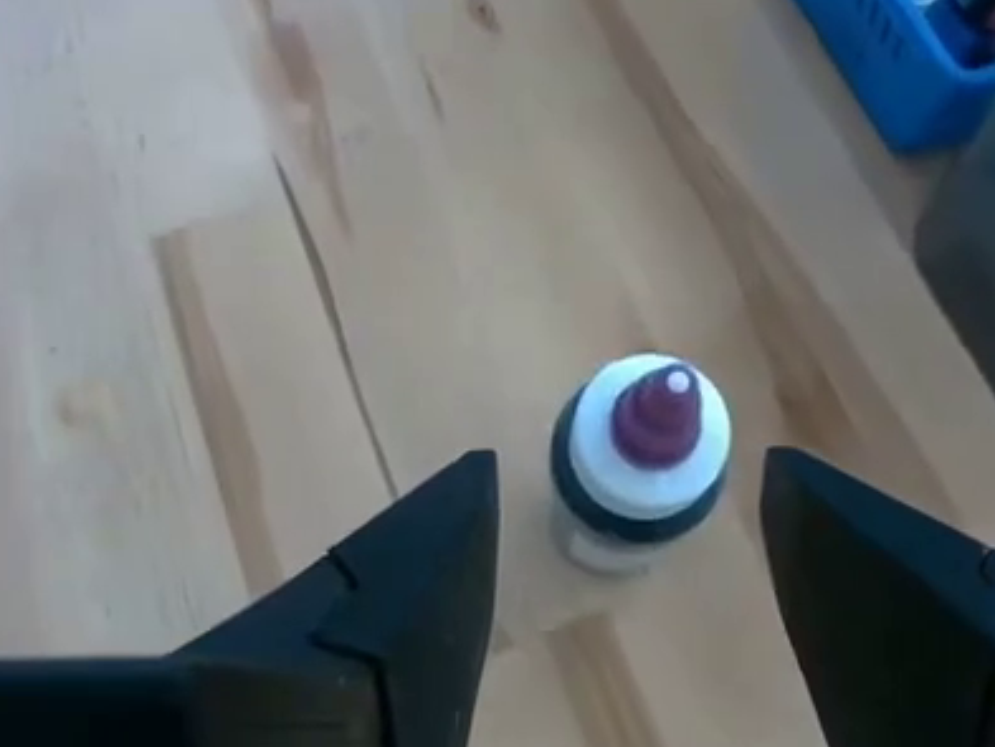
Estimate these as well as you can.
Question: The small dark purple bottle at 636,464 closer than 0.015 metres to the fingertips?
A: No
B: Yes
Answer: A

